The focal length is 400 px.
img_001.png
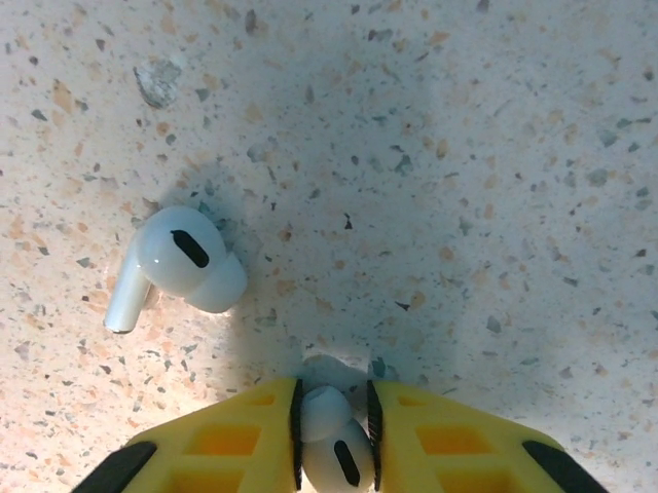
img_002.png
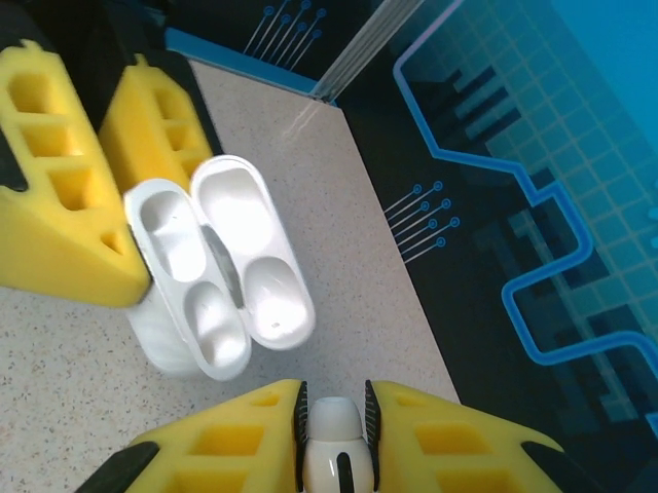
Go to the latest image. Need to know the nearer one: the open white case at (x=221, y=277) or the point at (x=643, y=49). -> It's the open white case at (x=221, y=277).
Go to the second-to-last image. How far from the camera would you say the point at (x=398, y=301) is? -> Looks like 8.5 cm.
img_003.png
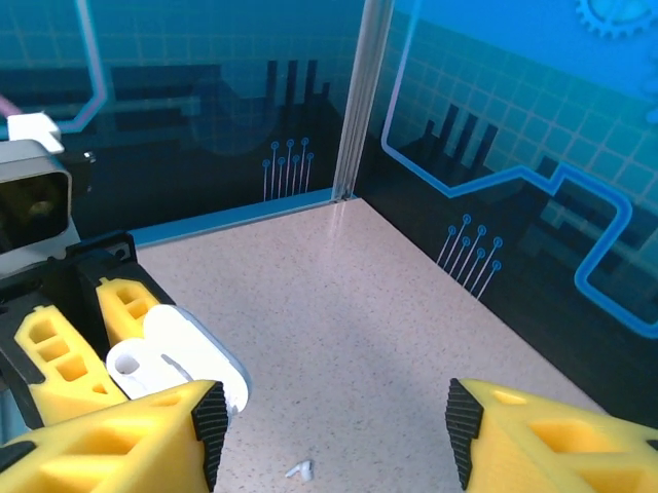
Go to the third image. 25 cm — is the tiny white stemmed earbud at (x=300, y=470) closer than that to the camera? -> nope
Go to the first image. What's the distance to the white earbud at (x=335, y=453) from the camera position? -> 8.2 cm, roughly.
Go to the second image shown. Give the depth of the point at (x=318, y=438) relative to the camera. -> It's roughly 8.2 cm from the lens.
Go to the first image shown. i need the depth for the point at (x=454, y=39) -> 6.8 cm or so.
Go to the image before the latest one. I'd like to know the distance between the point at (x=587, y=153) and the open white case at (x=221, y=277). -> Around 59.3 cm, point to point.
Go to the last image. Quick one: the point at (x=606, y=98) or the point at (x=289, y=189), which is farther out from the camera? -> The point at (x=289, y=189) sits farther back.
